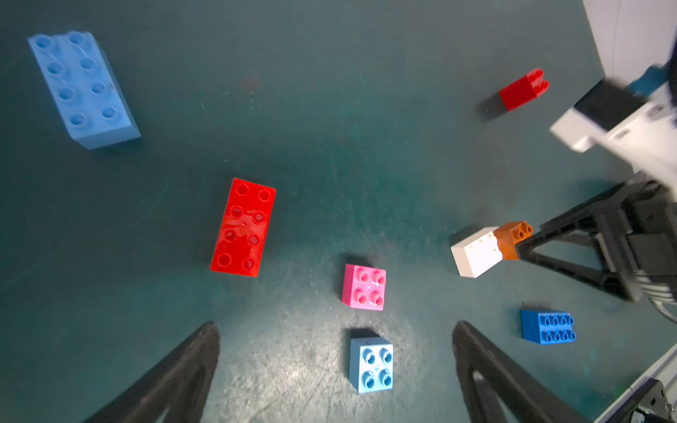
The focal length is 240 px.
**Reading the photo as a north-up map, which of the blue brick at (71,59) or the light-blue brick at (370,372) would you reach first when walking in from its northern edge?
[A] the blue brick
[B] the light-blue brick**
A

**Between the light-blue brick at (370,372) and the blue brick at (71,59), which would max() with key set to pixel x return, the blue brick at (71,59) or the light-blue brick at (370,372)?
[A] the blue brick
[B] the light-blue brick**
B

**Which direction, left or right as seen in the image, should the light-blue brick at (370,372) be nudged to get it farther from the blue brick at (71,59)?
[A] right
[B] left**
A

